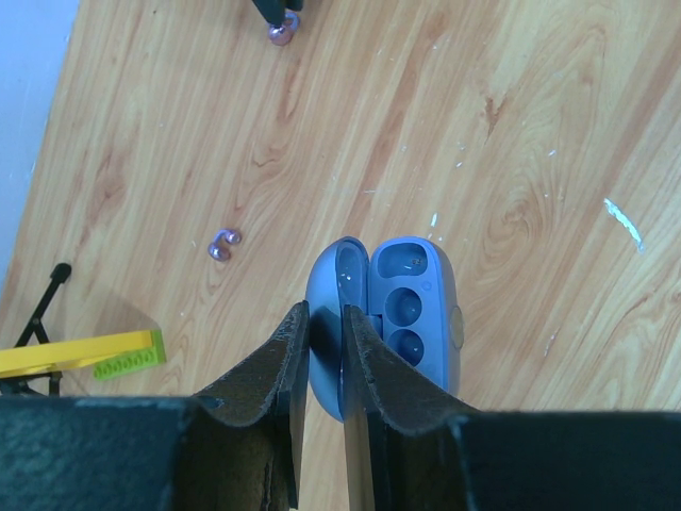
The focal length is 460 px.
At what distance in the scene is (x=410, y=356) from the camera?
0.484ft

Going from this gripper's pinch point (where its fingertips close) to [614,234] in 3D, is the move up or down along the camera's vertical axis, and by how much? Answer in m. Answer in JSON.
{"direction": "up", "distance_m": 0.030}

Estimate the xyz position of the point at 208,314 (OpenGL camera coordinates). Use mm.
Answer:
(-115, -51, -396)

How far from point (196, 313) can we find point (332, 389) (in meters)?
0.294

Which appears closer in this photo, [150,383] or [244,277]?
[244,277]

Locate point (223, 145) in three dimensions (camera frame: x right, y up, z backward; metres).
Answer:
(-0.101, 0.095, -0.397)

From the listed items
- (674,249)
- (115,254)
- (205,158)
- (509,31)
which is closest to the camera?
(674,249)

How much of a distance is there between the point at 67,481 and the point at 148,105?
1.579ft

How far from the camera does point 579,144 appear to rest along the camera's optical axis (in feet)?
0.865

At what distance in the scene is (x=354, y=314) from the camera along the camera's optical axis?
0.130 m

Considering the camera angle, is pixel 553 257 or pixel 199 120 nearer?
pixel 553 257

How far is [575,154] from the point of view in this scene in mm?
264

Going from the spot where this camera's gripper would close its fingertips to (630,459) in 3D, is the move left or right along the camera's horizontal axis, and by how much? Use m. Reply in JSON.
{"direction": "right", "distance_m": 0.025}

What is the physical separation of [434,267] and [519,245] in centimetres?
14.8

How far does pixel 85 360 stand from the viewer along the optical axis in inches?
14.76

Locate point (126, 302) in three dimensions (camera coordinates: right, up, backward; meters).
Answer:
(-0.213, -0.047, -0.450)

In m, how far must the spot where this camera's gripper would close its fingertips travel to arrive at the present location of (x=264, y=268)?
0.226

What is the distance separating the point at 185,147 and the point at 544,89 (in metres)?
0.301

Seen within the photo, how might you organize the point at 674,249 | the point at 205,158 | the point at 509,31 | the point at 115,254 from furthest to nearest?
1. the point at 115,254
2. the point at 205,158
3. the point at 509,31
4. the point at 674,249

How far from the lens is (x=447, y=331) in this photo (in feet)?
0.475

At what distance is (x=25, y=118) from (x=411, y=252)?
558mm

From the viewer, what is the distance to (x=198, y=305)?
15.82 inches

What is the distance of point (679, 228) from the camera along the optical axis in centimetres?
23.9

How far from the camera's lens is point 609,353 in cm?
25.0

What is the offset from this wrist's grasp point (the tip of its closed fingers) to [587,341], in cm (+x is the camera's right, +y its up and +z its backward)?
(14.1, -2.9, -10.7)

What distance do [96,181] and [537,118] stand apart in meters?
0.433
